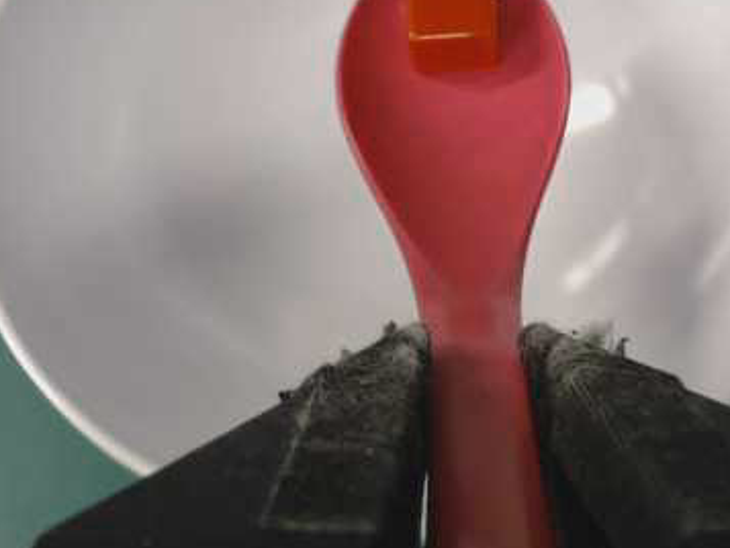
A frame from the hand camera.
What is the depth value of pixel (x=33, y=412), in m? That's 0.283 meters.
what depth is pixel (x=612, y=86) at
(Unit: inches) About 10.6 inches.
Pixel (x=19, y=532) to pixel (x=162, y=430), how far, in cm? About 7.4 centimeters, straight-line.
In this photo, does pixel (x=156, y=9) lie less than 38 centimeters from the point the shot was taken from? yes
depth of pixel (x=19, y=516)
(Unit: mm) Its depth is about 276 millimeters.
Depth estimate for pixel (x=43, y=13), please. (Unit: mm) About 246 millimeters from the camera.
